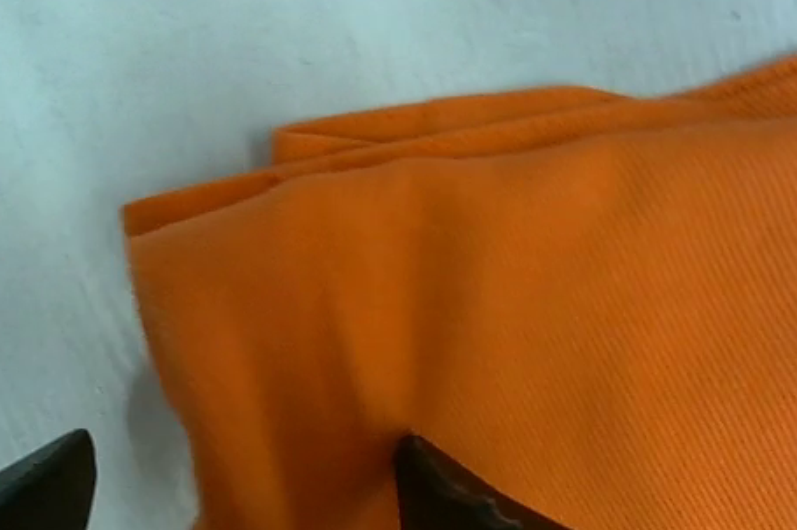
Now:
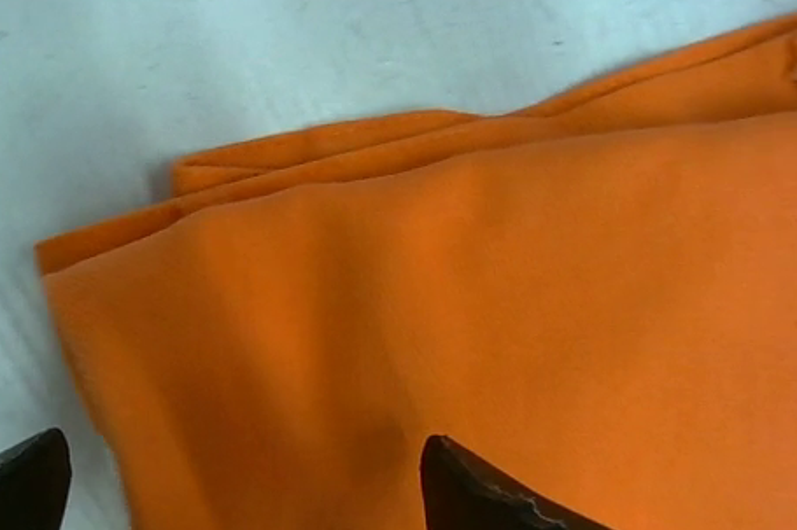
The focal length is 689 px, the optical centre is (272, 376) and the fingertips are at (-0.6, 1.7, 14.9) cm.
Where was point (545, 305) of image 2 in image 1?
[678, 312]
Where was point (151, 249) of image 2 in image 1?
[241, 217]
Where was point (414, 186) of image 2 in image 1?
[539, 167]
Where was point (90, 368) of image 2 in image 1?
[171, 338]
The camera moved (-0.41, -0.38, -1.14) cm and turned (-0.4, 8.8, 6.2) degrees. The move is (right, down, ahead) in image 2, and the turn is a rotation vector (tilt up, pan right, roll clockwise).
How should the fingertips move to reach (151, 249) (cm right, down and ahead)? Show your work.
Same point in image 1: (241, 217)
Lens distortion: small
Corrected for the turn = (241, 217) rotated by (0.4, -8.8, -6.2) degrees = (116, 219)
Parallax in x = 116 − 151 = -35 px
Pixels from centre = 116 − 272 = -156 px
Depth = (focal length × move right − pixels from centre × move ahead) / parallax = (689 × (-0.41) − (-156) × (-1.14)) / (-35) = (-282.49 − 177.84) / (-35) = -460.33 / (-35) = 13.2 cm
Right of the camera = (x − centre x) × depth / focal length = (151 − 272) × 13.2 / 689 = -2.3 cm
Down from the camera = (y − centre y) × depth / focal length = (249 − 376) × 13.2 / 689 = -2.4 cm
From the fingertips = (right, down, depth) − fingertips = (-2.3, -2.4, 13.2) − (-0.6, 1.7, 14.9) = (-1.7, -4.1, -1.7) cm
Between the fingers? no
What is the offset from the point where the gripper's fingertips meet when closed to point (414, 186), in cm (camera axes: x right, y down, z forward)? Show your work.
Same point in image 1: (539, 167)
Lens distortion: small
Corrected for the turn = (539, 167) rotated by (0.4, -8.8, -6.2) degrees = (401, 150)
Parallax in y = 150 − 186 = -36 px
Pixels from centre = 150 − 376 = -226 px
Depth = (focal length × move down − pixels from centre × move ahead) / parallax = (689 × (-0.38) − (-226) × (-1.14)) / (-36) = (-261.82 − 257.64) / (-36) = -519.46 / (-36) = 14.4 cm
Right of the camera = (x − centre x) × depth / focal length = (414 − 272) × 14.4 / 689 = 3.0 cm
Down from the camera = (y − centre y) × depth / focal length = (186 − 376) × 14.4 / 689 = -4.0 cm
From the fingertips = (right, down, depth) − fingertips = (3.0, -4.0, 14.4) − (-0.6, 1.7, 14.9) = (3.6, -5.7, -0.5) cm
Between the fingers? no
